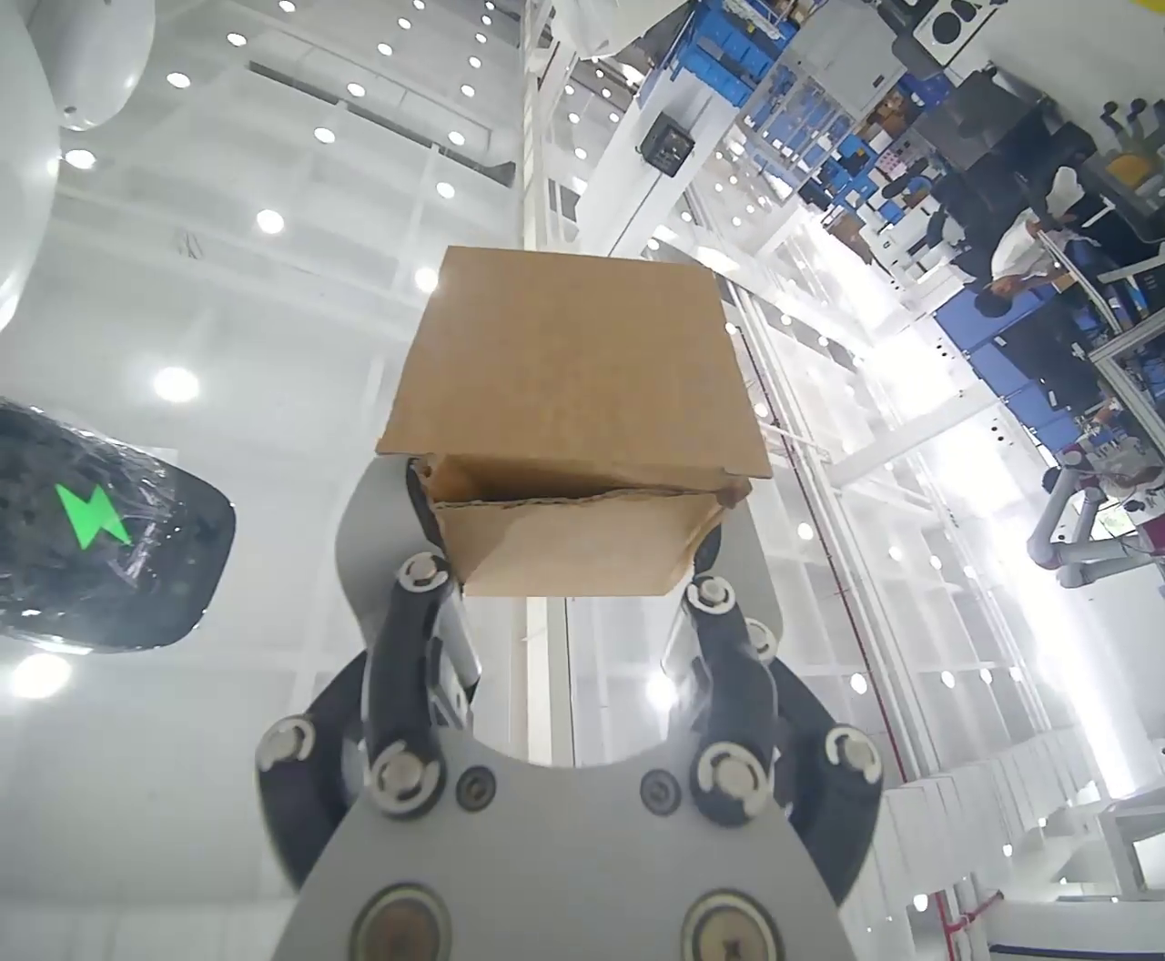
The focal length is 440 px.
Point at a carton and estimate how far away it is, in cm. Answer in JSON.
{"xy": [572, 405], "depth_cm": 9.2}
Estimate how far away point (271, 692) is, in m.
5.152
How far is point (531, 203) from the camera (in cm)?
823.0
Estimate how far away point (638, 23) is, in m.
0.845
